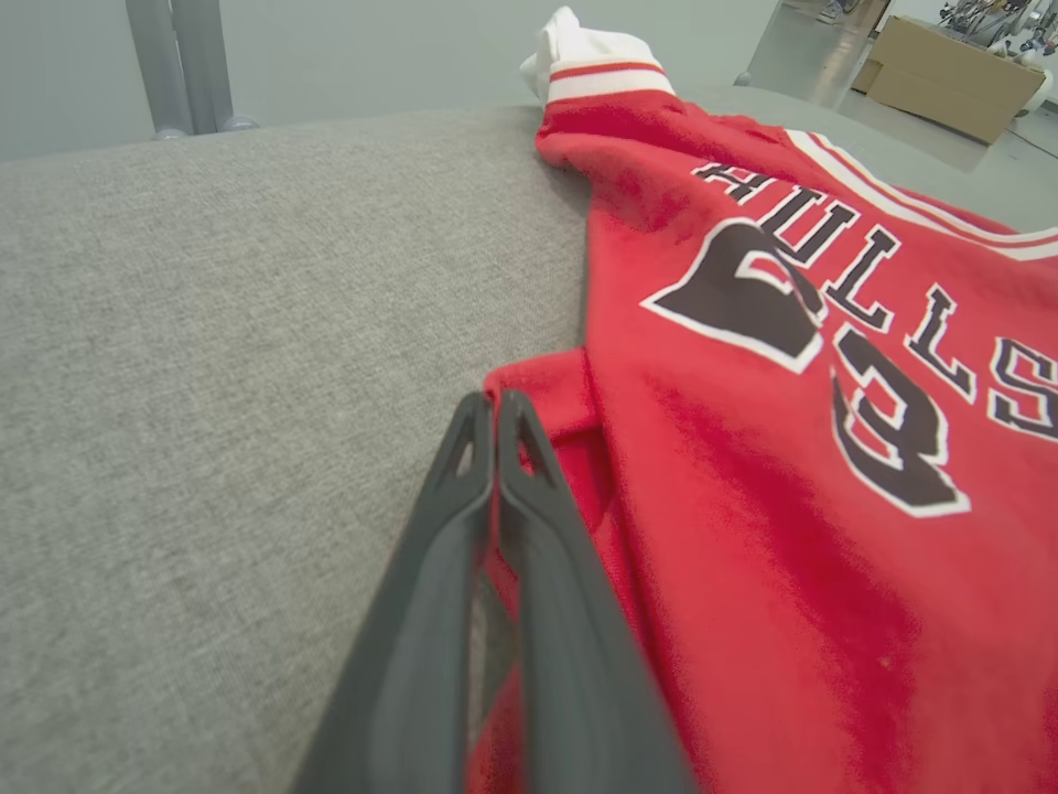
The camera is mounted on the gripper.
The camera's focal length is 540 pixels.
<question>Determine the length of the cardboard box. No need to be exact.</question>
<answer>Approximately 0.6 meters</answer>
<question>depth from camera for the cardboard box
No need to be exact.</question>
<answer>Approximately 2.1 meters</answer>
